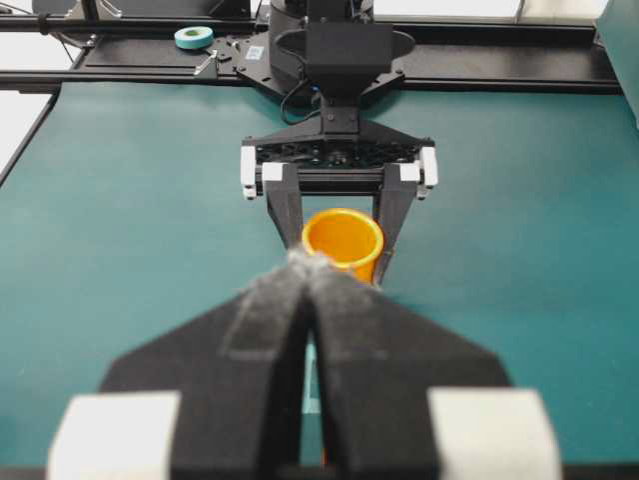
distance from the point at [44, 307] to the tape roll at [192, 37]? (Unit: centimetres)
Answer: ~34.0 centimetres
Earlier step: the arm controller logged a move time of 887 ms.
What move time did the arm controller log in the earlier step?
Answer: The arm controller logged a move time of 887 ms.
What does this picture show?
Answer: It shows a robot gripper holding an orange cup over a teal table, seen from behind another gripper's fingers.
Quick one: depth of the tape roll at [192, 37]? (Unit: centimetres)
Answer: ~60.8 centimetres
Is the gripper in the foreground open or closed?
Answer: Closed, or nearly so
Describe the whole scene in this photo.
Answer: A black robot arm on the far side of a teal work surface has its gripper around an orange cup. Another gripper's dark, blurry fingers with white patches reach in from the bottom of the view. A roll of teal tape rests on the dark rail along the back edge.
